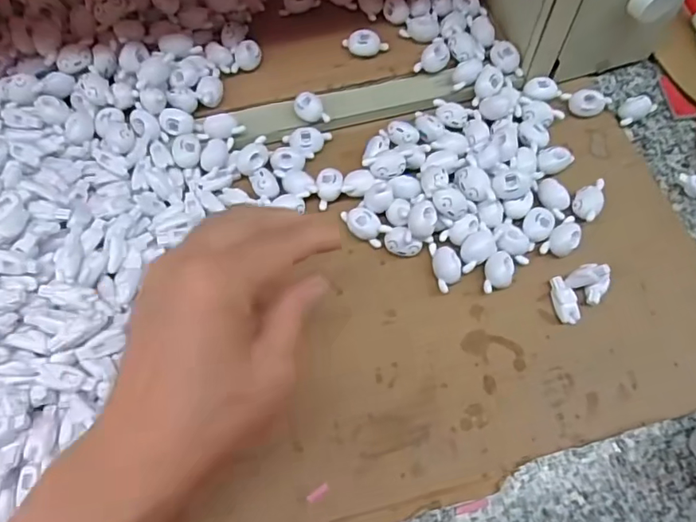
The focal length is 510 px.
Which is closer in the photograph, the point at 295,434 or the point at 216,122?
the point at 295,434

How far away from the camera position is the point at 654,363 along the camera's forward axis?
30.0cm

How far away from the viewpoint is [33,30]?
0.35 metres

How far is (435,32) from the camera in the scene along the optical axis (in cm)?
39.0

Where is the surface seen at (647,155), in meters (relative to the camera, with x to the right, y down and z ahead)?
(0.218, -0.077, 0.371)

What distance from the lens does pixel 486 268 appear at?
1.041 feet

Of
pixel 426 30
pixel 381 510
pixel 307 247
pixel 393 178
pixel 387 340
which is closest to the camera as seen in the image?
pixel 307 247

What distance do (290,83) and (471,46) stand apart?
0.14 metres

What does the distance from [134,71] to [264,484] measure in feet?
0.94

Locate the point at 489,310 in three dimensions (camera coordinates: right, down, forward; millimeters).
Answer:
(87, 31, 315)

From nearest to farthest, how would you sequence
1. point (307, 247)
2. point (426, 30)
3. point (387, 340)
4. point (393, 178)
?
point (307, 247) < point (387, 340) < point (393, 178) < point (426, 30)

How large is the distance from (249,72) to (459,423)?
28.9 cm

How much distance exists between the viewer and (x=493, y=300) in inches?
12.47

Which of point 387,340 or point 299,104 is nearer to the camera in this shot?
point 387,340

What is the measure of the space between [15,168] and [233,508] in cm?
24.0

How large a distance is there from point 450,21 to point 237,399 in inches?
12.93

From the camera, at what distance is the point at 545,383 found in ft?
0.97

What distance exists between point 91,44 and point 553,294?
35.5 centimetres

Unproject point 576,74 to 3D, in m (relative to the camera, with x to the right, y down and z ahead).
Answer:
(0.175, -0.143, 0.391)

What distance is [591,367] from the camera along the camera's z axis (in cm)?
29.9

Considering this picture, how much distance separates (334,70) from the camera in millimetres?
388

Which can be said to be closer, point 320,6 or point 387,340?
point 387,340

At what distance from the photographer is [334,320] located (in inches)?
12.52
